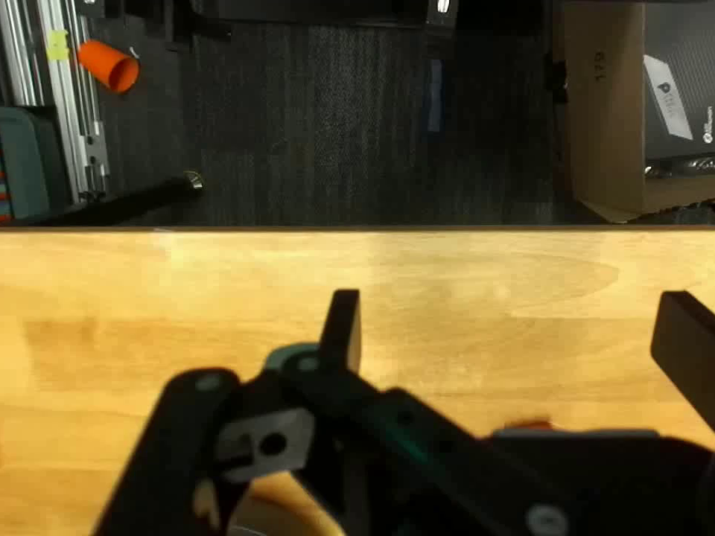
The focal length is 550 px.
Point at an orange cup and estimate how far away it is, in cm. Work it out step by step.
Position in the image: (100, 62)
Opposite edges: (99, 82), (115, 48)
Size in pixels = √((115 - 99)² + (82 - 48)²) = 38 px
True size ≈ 7.0 cm
Distance from the camera = focal length · true size / size in pixels = 550 · 7.0 / 38 = 101.3 cm
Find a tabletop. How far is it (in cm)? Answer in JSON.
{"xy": [455, 276], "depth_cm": 42.8}
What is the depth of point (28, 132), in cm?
101.1
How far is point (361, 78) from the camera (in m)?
1.05
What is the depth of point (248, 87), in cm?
107.2
